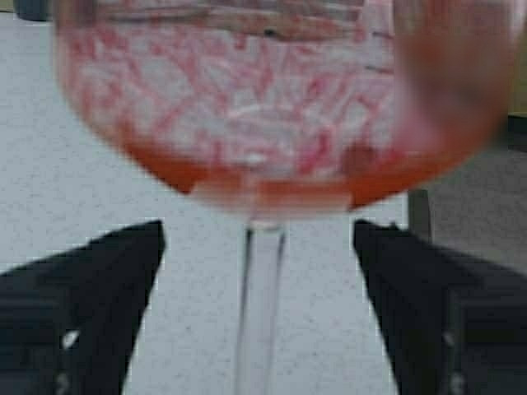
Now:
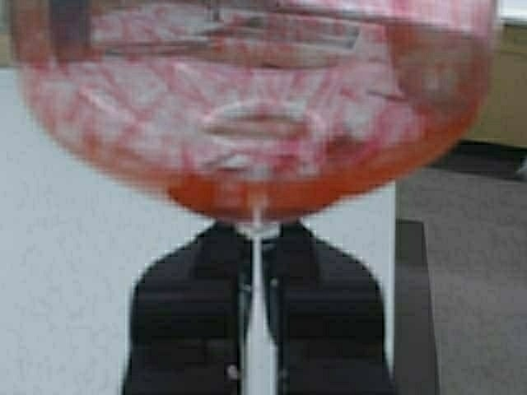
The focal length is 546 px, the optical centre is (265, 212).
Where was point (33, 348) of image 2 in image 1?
[5, 251]
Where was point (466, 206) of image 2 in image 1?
[471, 174]
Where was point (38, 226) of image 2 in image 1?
[18, 141]
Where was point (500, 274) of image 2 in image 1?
[505, 241]
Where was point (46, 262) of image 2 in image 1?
[25, 173]
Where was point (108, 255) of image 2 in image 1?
[94, 168]
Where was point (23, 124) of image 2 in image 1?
[8, 53]
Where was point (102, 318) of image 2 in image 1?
[85, 225]
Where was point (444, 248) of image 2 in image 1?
[448, 215]
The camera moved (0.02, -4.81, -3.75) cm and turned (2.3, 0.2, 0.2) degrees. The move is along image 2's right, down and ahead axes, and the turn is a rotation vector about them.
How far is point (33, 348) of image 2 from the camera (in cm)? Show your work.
Same point in image 1: (5, 251)
Lens distortion: small
Without the rotation = (5, 251) rotated by (-2.3, -0.2, -0.2) degrees = (2, 274)
Disparity in y = 274 − 348 = -74 px
Pixels from centre = 274 − 212 = 62 px
Depth = (focal length × move down − pixels from centre × move ahead) ÷ disparity = (546 × (-4.81) − 62 × (-3.75)) ÷ (-74) = (-2626.26 − (-232.5)) ÷ (-74) = -2393.76 ÷ (-74) = 32.3 cm
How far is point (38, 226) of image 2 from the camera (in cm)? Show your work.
Same point in image 1: (18, 141)
Lens distortion: small
Without the rotation = (18, 141) rotated by (-2.3, -0.2, -0.2) degrees = (17, 164)
Disparity in y = 164 − 226 = -62 px
Pixels from centre = 164 − 212 = -48 px
Depth = (focal length × move down − pixels from centre × move ahead) ÷ disparity = (546 × (-4.81) − (-48) × (-3.75)) ÷ (-62) = (-2626.26 − 180) ÷ (-62) = -2806.26 ÷ (-62) = 45.3 cm
